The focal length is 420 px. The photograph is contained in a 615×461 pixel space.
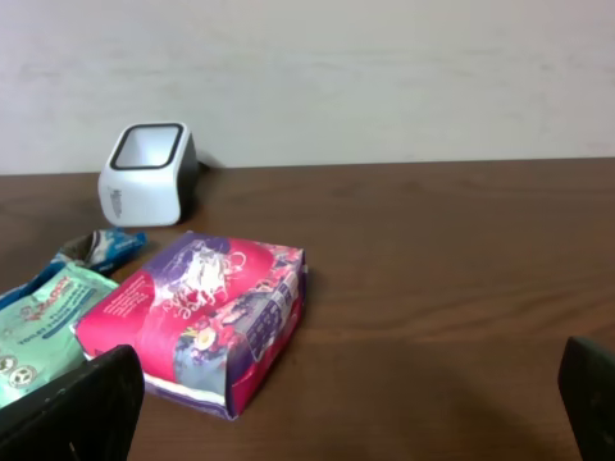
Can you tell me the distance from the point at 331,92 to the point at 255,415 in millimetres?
406

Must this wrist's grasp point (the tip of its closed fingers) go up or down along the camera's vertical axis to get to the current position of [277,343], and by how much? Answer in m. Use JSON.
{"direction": "down", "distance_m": 0.045}

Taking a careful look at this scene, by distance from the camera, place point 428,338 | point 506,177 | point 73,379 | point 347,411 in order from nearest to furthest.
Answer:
1. point 73,379
2. point 347,411
3. point 428,338
4. point 506,177

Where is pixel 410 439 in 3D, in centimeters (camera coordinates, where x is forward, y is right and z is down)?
(24.4, 6.2, 12.5)

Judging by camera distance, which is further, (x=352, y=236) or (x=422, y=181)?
(x=422, y=181)

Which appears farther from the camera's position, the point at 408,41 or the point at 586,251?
the point at 408,41

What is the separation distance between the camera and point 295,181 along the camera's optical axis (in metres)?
0.56

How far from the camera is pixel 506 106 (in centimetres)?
52.3

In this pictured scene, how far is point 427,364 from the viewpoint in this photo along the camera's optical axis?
0.29 metres

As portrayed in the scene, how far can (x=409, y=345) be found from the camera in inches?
12.04

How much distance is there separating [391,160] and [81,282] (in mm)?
406

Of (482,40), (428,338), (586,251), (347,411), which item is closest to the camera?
(347,411)

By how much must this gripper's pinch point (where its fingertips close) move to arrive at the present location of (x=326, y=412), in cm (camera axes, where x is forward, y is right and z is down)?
(17.1, 0.4, 8.2)

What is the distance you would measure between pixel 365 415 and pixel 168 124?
0.41 m

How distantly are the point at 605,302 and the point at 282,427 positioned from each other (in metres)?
0.28

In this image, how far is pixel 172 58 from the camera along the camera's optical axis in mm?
536

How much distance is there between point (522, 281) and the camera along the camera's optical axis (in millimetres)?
354

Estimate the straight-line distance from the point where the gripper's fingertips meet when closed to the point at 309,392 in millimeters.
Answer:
200

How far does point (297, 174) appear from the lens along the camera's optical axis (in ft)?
1.91

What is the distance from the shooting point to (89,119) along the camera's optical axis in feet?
1.94

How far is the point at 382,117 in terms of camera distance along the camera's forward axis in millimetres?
547

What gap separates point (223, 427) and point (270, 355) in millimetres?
52

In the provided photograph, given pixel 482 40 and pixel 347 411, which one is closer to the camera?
pixel 347 411

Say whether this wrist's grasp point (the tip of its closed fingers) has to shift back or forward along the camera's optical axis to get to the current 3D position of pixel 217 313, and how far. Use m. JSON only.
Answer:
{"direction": "forward", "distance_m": 0.185}

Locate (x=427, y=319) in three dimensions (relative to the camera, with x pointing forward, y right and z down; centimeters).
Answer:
(32.6, 9.6, 7.1)

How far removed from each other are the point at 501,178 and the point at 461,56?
162mm

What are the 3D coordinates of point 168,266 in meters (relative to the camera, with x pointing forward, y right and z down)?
(0.324, -0.104, 0.028)
